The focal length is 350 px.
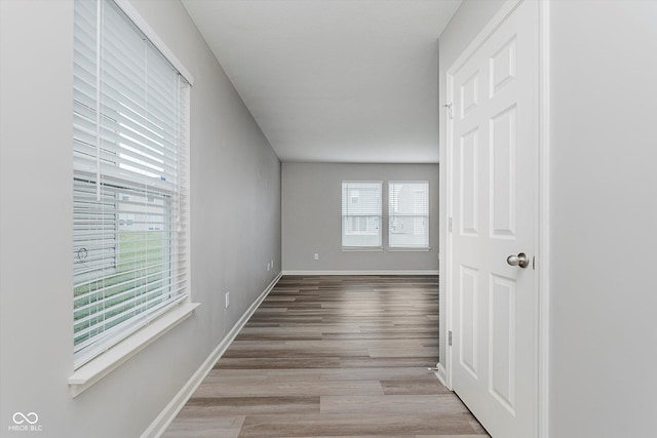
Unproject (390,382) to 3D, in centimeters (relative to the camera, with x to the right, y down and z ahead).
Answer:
(43, 113, 241)

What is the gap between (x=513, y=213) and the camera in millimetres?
1555

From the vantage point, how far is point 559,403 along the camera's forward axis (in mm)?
1262

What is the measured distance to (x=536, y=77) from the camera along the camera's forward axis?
1.37m

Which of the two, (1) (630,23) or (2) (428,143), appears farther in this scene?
(2) (428,143)

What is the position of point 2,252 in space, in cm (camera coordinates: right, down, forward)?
(-86, 9, 91)

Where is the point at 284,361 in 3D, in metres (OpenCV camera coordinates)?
(-0.35, 1.14, 2.77)

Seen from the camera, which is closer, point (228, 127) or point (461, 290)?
point (461, 290)

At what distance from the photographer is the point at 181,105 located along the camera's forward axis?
84.5 inches

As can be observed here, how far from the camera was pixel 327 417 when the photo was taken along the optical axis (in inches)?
77.6

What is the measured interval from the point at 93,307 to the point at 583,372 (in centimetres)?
176

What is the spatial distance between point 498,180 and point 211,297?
2128mm

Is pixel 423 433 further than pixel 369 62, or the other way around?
pixel 369 62

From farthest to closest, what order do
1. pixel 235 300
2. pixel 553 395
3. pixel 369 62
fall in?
pixel 235 300
pixel 369 62
pixel 553 395

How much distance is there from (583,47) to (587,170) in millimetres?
403

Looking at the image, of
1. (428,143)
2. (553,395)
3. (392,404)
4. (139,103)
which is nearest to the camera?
(553,395)

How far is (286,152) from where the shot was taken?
6449 mm

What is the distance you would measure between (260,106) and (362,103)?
1.14m

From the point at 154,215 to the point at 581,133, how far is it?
6.33 ft

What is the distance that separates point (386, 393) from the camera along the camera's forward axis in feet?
7.38

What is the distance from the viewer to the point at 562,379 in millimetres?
1250

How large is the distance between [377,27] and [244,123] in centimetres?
199

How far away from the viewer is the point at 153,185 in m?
1.79
